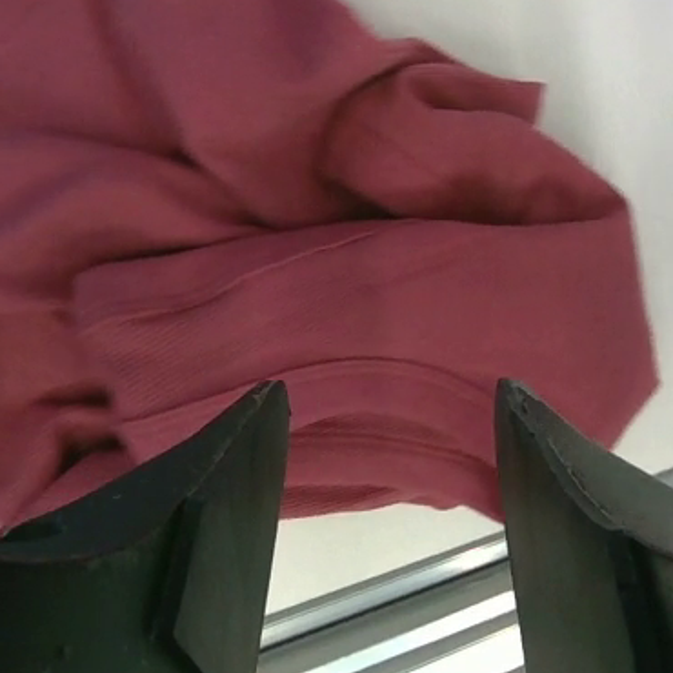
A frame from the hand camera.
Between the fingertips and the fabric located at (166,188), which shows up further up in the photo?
the fabric located at (166,188)
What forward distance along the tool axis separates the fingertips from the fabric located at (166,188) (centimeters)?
9.3 centimeters
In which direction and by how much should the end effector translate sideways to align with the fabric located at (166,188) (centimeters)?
7.1 centimeters to the left
